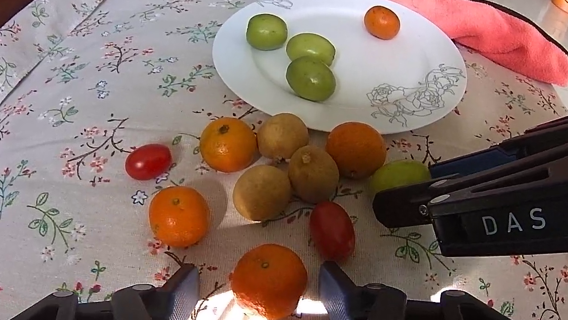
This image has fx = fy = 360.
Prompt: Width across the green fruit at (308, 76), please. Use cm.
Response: 3.4 cm

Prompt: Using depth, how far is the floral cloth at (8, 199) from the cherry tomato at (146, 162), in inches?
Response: 4.0 in

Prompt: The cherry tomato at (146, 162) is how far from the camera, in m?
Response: 0.196 m

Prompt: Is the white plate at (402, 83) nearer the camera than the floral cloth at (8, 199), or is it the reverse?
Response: the floral cloth

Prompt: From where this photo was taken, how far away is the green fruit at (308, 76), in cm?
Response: 22.7 cm

